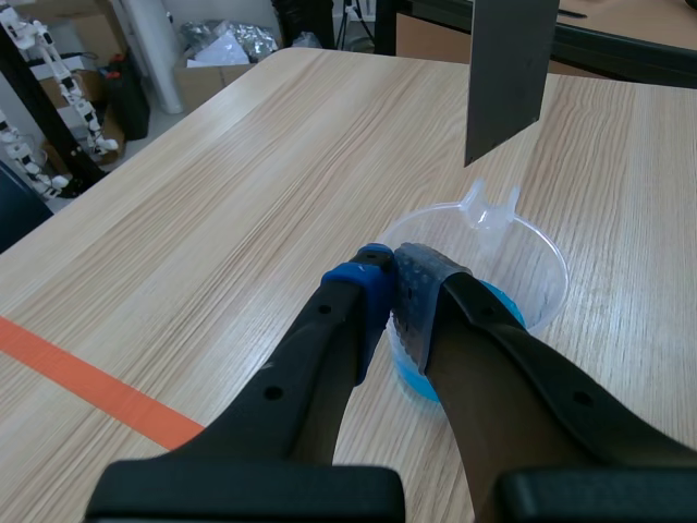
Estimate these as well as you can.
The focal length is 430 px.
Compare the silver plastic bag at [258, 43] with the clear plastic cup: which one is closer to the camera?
The clear plastic cup
